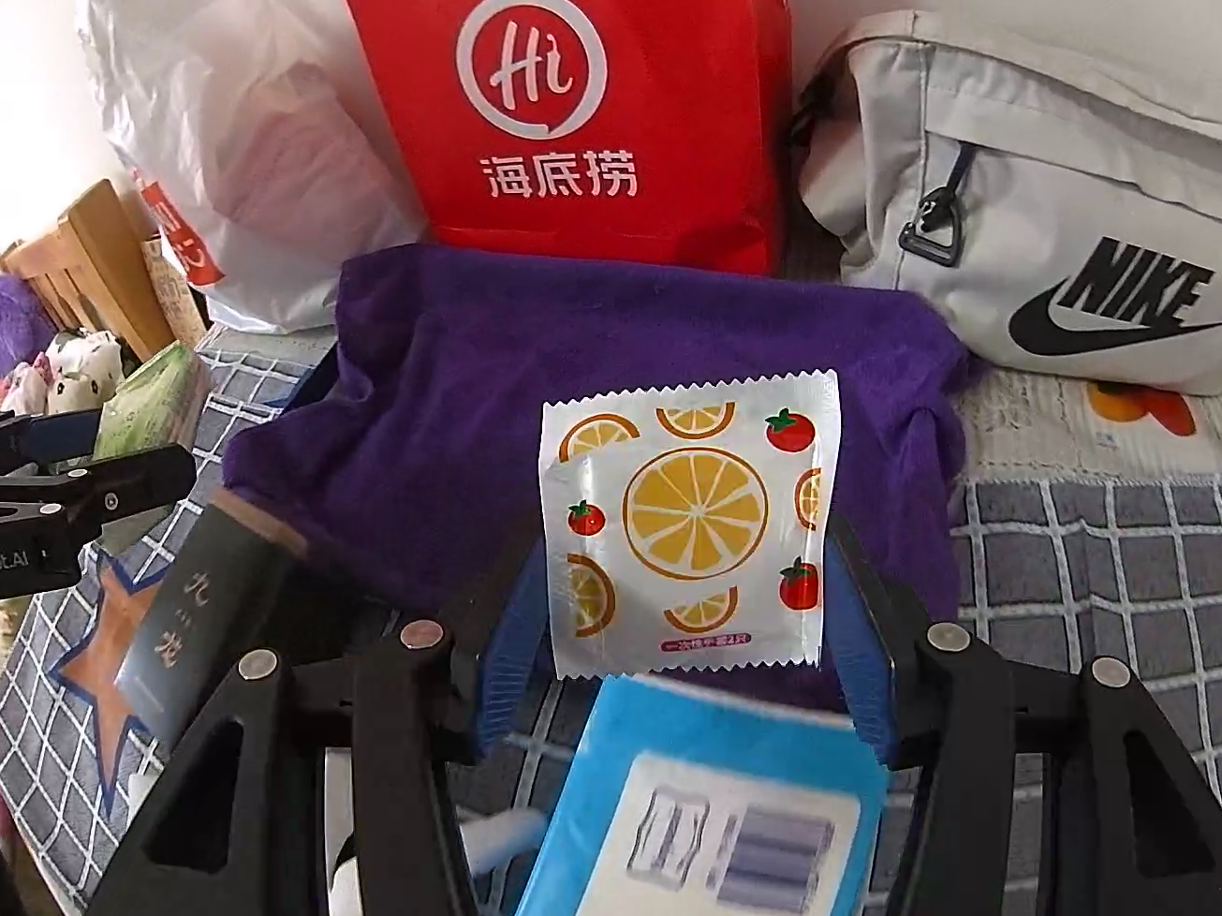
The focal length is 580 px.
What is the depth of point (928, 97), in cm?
23.2
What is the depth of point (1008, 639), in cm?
19.1
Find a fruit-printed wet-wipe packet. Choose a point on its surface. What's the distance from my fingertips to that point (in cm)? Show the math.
Where the fingertips would meet: at (690, 536), depth: about 12.9 cm
Fruit-printed wet-wipe packet: at (685, 502), depth: about 11.0 cm
Ahead = object depth - fingertip depth = 11.0 - 12.9 = -1.9 cm
Right of the fingertips: about -0.1 cm
Down from the fingertips: about -1.2 cm
Distance = sqrt(ahead^2 + right^2 + down^2) = sqrt((-1.9)^2 + (-0.1)^2 + (-1.2)^2) = 2.2 cm
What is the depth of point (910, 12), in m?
0.213
